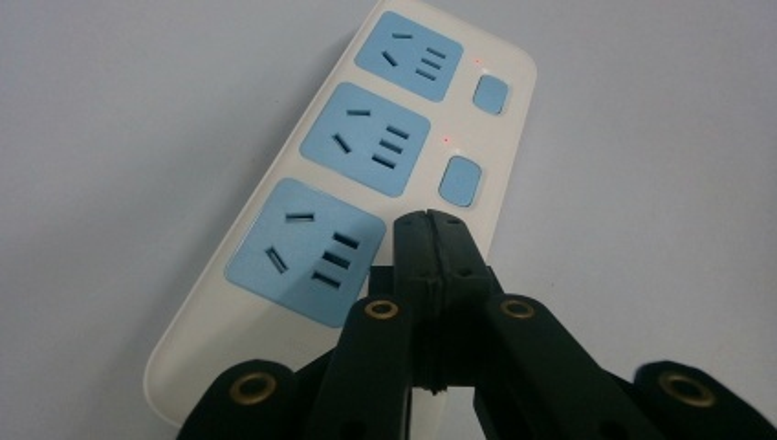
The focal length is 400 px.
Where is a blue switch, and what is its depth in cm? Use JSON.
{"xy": [490, 96], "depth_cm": 14.8}
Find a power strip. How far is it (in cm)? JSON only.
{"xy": [400, 147], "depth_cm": 12.9}
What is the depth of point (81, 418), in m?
0.107
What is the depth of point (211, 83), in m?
0.158
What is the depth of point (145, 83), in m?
0.152
